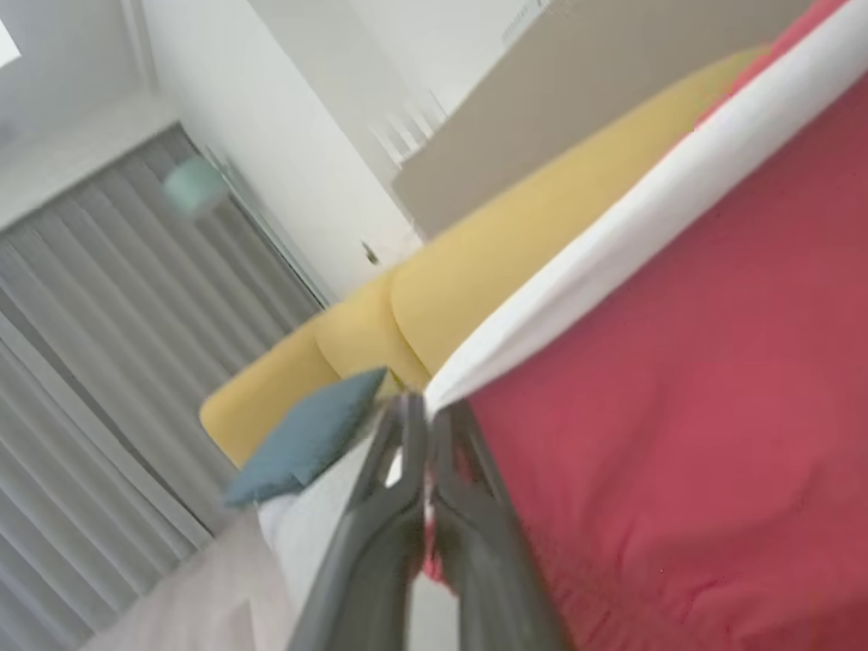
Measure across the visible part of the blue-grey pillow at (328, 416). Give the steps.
Physical size ≈ 50.6 cm
Edge pixels: (256, 502), (368, 370)
Size in the image = √((368 - 256)² + (502 - 370)²) = 173 px
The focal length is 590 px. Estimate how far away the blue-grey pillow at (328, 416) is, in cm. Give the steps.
Depth = focal length × physical size / size in the image = 590 × 50.6 / 173 = 172.6 cm
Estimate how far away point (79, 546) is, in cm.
326.4
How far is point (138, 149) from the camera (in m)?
3.429
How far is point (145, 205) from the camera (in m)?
3.443
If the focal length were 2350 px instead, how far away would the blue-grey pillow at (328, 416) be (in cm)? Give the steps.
Depth = focal length × physical size / size in the image = 2350 × 50.6 / 173 = 687.3 cm
